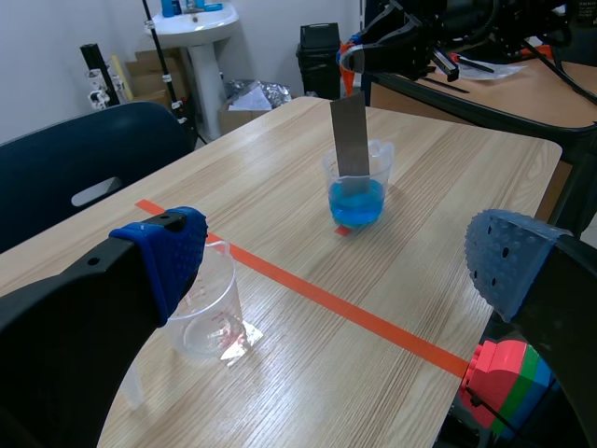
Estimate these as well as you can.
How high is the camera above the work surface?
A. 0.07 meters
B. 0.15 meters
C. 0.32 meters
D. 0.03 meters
C
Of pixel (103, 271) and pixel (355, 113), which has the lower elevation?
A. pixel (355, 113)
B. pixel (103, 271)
A
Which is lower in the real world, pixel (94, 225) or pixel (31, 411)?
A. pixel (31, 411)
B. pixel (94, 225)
B
